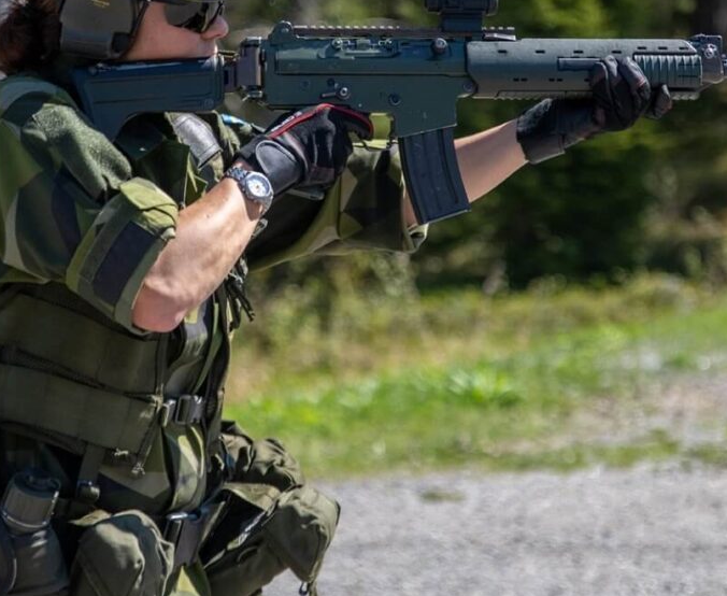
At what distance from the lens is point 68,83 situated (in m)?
5.82

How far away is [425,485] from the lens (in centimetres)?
1404

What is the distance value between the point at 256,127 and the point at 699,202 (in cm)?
4647

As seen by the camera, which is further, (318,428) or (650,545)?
(318,428)

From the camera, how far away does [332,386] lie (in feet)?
67.4

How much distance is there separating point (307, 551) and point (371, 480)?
814 cm

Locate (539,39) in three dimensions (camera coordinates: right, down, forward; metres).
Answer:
(0.37, -0.55, 6.68)

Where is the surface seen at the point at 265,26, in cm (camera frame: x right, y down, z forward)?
(-83, -229, 2652)

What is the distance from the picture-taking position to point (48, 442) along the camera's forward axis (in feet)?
18.5

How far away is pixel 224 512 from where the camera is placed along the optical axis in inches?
245

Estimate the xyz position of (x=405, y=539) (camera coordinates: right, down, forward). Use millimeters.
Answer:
(166, 944, 12290)

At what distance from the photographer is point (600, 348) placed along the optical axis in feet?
67.6

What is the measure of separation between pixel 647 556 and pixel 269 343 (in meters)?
15.6

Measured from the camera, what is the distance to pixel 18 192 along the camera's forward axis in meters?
5.33

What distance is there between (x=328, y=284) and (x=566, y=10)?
12.3 meters

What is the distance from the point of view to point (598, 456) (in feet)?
49.0

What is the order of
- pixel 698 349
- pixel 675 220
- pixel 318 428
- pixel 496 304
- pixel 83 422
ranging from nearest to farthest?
1. pixel 83 422
2. pixel 318 428
3. pixel 698 349
4. pixel 496 304
5. pixel 675 220

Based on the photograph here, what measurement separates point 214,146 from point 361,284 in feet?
86.0

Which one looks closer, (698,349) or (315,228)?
(315,228)

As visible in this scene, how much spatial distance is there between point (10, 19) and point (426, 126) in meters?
0.98

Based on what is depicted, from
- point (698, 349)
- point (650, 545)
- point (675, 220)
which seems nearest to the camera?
point (650, 545)

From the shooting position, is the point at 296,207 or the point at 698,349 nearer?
the point at 296,207

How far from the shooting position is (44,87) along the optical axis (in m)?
5.55
